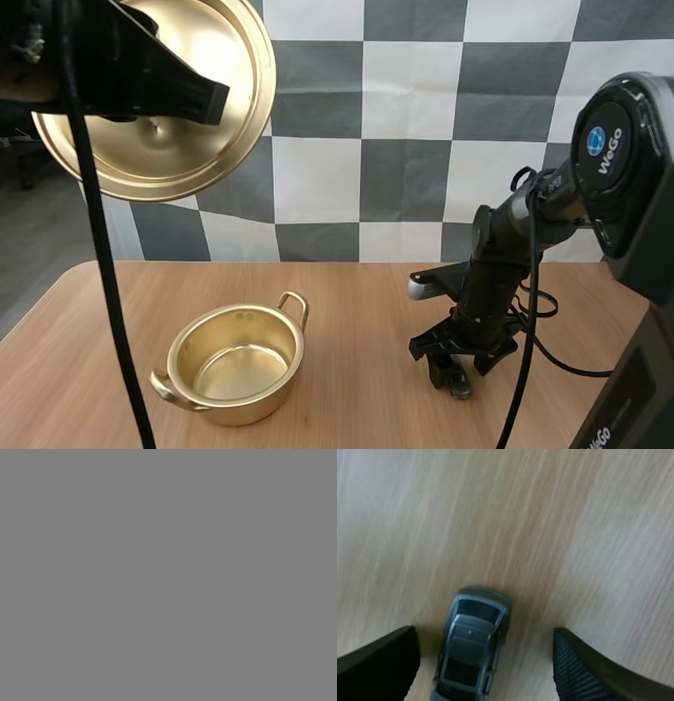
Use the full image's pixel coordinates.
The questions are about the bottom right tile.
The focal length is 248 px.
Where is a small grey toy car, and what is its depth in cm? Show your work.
Pixel: (470, 661)
Edge pixels: (440, 648), (495, 661)
Size in the image = √((495 - 440)² + (661 - 648)²) = 57 px
Real size ≈ 2.4 cm
Distance = focal length × real size / size in the image = 248 × 2.4 / 57 = 10.4 cm
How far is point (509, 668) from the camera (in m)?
0.12
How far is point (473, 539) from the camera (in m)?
0.11
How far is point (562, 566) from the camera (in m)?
0.11
